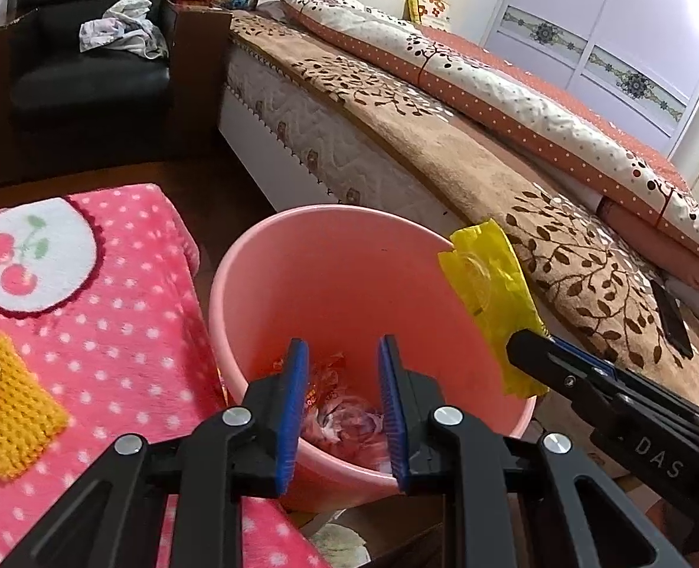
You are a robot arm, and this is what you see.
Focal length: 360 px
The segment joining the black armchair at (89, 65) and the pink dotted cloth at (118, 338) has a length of 1089 mm.
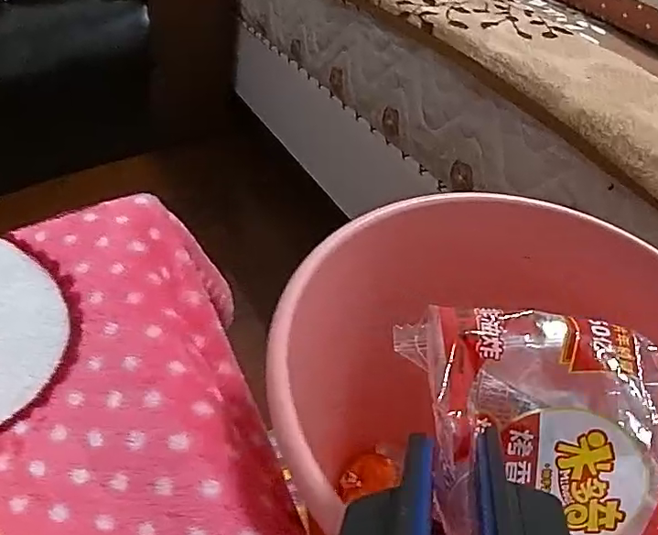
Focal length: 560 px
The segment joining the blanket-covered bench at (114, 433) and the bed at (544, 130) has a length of 488 mm.
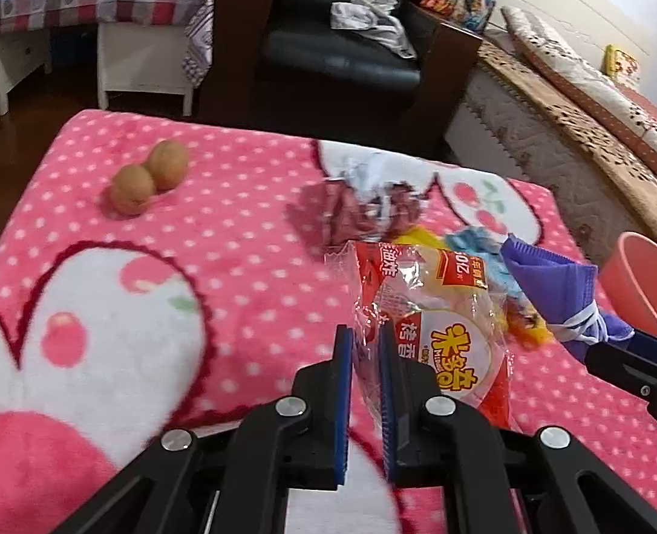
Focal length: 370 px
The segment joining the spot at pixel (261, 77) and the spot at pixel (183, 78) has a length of 292 mm.
